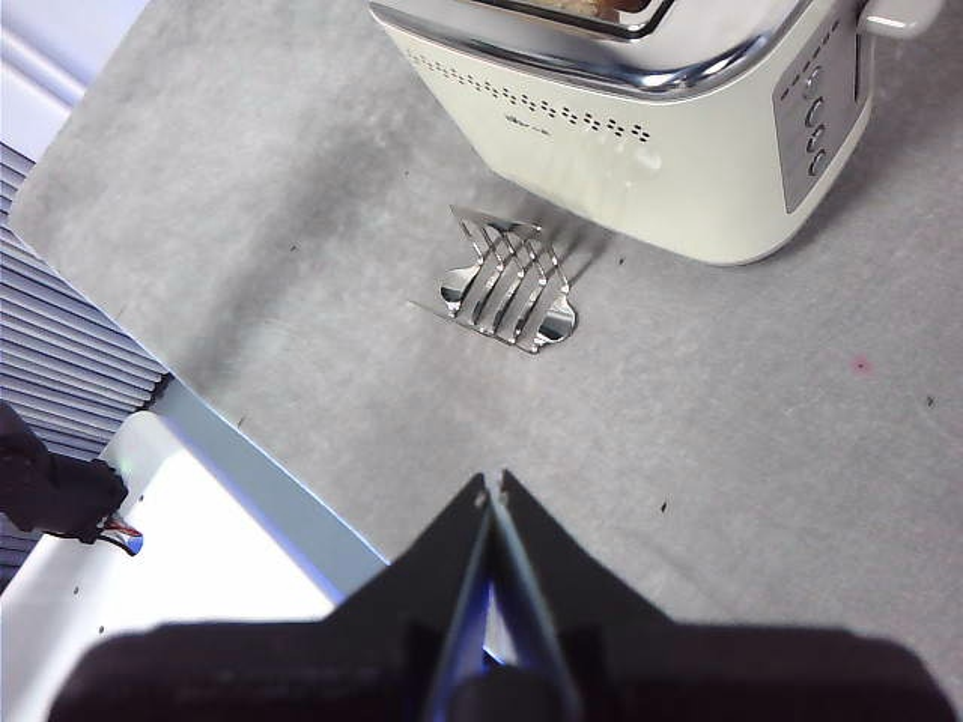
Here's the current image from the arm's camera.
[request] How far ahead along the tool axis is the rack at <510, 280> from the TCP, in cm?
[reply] 37.3 cm
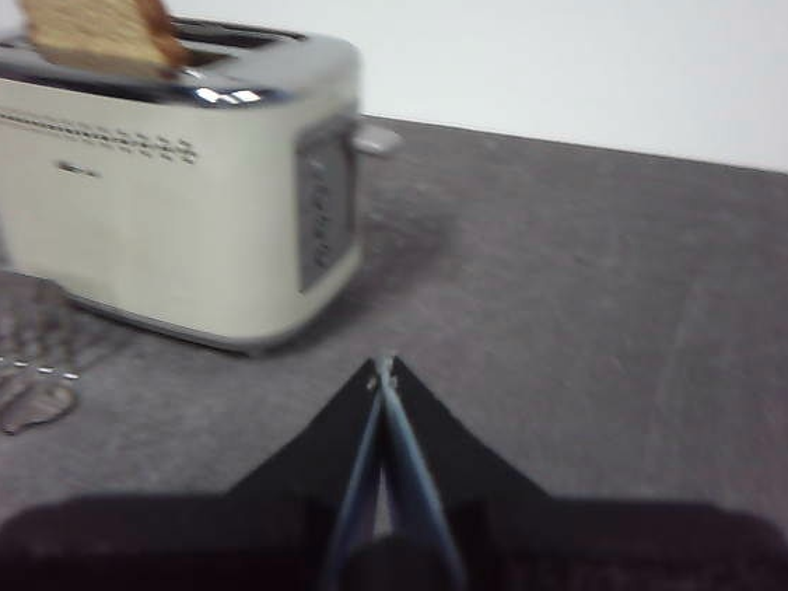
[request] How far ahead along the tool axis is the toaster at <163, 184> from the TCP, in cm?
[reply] 23.8 cm
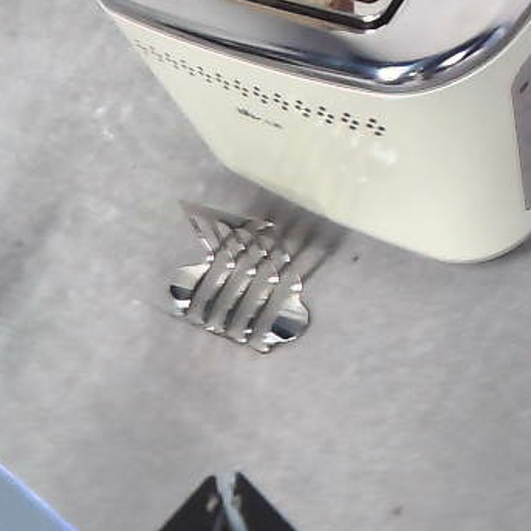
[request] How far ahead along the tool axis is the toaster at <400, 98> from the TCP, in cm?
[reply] 19.7 cm
